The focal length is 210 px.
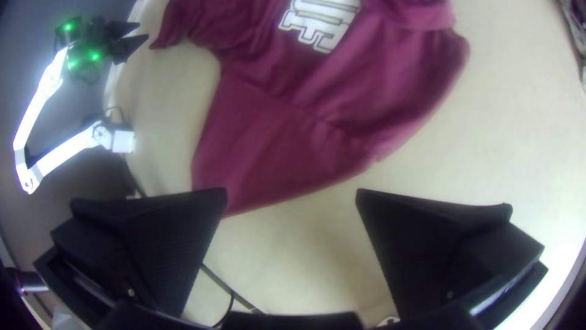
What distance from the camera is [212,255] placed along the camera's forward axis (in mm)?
266

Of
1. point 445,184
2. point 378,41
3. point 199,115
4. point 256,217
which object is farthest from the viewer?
point 199,115

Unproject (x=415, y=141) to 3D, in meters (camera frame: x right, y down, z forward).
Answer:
(0.109, 0.001, 0.165)

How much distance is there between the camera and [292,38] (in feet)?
0.732

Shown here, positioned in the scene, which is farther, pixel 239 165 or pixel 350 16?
pixel 239 165

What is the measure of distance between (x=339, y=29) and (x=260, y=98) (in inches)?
4.54

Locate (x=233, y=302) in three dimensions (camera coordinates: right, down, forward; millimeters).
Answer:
(-95, 258, 248)

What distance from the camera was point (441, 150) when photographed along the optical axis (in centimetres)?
15.3

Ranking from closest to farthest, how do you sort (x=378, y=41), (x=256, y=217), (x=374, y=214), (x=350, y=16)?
(x=374, y=214)
(x=378, y=41)
(x=350, y=16)
(x=256, y=217)

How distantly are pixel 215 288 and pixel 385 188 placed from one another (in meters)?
0.309

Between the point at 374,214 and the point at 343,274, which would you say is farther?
the point at 343,274

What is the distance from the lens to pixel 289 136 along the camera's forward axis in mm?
214

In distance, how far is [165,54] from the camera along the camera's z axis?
0.366 meters

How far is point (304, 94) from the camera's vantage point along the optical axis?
0.207 meters

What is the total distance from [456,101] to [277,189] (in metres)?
0.202

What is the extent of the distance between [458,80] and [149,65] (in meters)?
0.585

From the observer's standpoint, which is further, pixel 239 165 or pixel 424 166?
pixel 239 165

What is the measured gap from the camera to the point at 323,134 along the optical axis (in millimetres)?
199

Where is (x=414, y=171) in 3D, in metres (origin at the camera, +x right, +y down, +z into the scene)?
(0.108, 0.028, 0.163)

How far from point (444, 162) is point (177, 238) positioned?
19.8cm

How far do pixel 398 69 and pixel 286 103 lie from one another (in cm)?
11.7

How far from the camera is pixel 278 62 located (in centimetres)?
22.4

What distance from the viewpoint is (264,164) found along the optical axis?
0.227 meters
